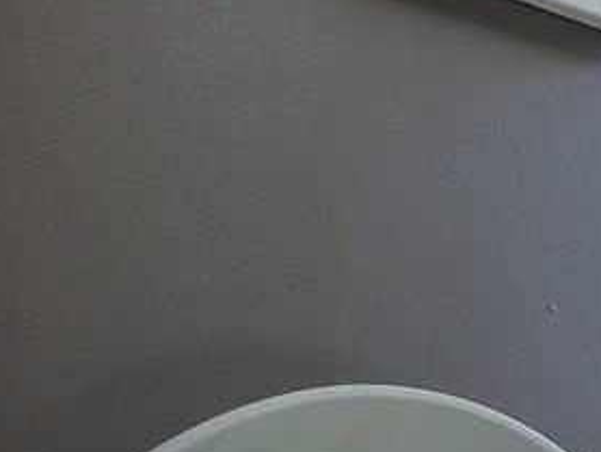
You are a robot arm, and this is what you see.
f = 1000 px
The distance between the lens and the spot at 89,251 is 24.6 cm.
Between the spot at 87,7 and the spot at 586,273, the greater distance from the camera belongs to the spot at 586,273.
The distance of the spot at 517,126 from the spot at 586,273 is about 5.2 cm.
The distance between the camera and the spot at 48,403 comes out to 23.3 cm.
Between the spot at 91,435 and the spot at 517,126, the object deeper in the scene is the spot at 517,126.
The spot at 91,435 and the spot at 89,251 are 4.2 cm apart.
